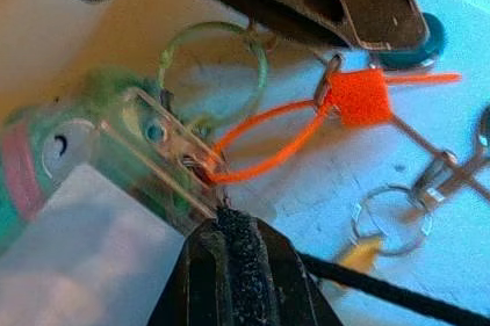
<question>0.03 m: is the orange tag wider than that?</question>
<answer>no</answer>
